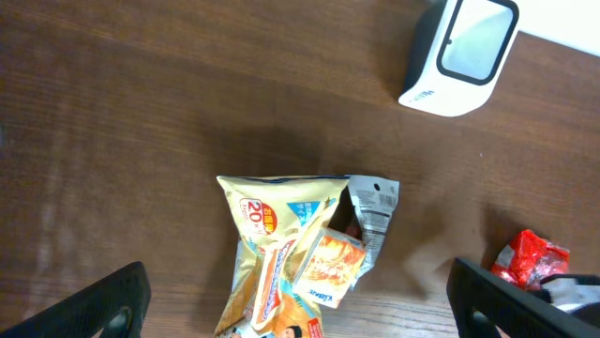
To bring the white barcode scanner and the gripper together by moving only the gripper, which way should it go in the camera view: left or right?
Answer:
right
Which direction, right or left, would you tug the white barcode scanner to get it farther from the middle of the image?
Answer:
right
